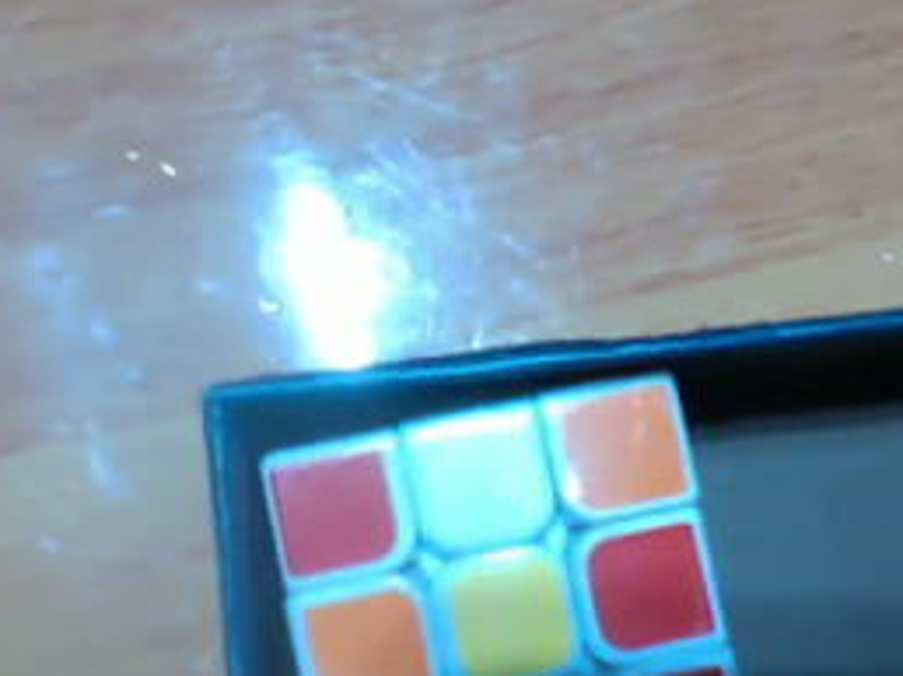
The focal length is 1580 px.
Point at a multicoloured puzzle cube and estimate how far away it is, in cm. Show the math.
Location: (491, 530)
Edges: (300, 661), (712, 579)
Apparent span = sqrt((712 - 300)**2 + (661 - 579)**2) = 420 px
True span ~ 5.3 cm
Depth = focal length * true span / apparent span = 1580 * 5.3 / 420 = 19.9 cm
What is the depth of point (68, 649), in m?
0.260
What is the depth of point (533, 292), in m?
0.268
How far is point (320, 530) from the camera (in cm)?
20.2
